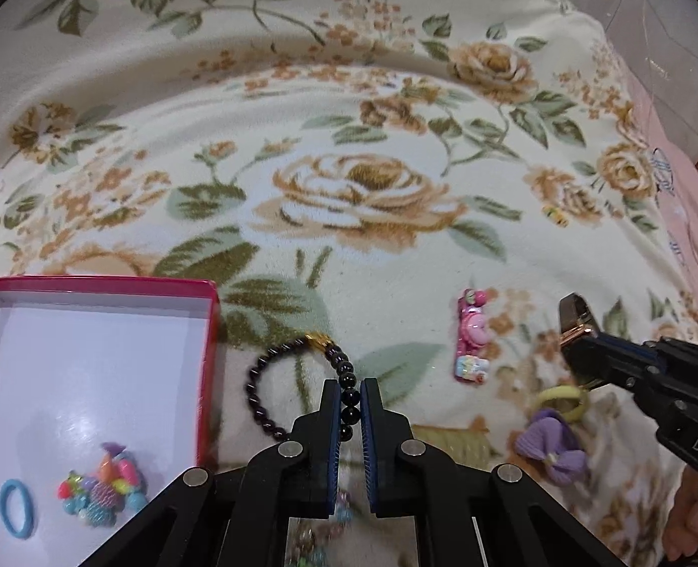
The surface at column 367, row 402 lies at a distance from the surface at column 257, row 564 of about 6.8 centimetres.
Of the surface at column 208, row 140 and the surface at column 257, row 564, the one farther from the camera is the surface at column 208, row 140.
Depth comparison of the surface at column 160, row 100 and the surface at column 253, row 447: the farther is the surface at column 160, row 100.
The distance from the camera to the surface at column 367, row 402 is 10.1 centimetres.
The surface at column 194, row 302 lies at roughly 15.5 centimetres from the camera.
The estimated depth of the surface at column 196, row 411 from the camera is 13.2 centimetres.
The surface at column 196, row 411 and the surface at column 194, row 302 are 5.9 centimetres apart.
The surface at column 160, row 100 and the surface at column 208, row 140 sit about 13.3 centimetres from each other.
